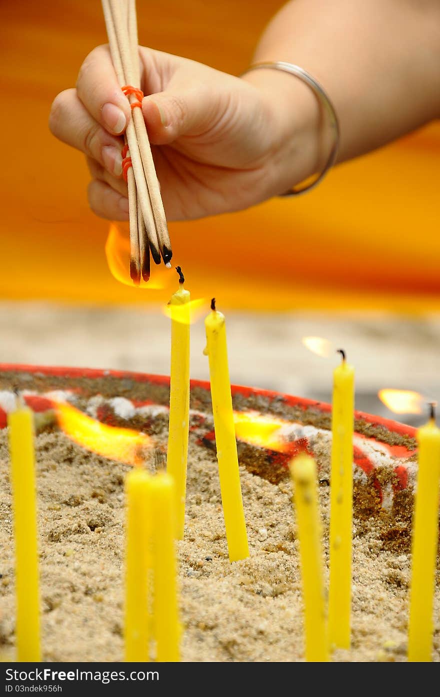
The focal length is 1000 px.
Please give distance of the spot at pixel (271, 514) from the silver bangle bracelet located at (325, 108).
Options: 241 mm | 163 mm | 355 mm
241 mm
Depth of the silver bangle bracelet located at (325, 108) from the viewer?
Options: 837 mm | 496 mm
496 mm
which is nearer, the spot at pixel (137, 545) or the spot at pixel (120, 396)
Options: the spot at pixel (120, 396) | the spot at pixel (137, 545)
the spot at pixel (137, 545)
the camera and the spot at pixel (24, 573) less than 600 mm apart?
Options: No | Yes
Yes
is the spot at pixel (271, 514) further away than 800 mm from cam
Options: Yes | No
No
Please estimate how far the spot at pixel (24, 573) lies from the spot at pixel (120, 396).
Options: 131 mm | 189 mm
131 mm
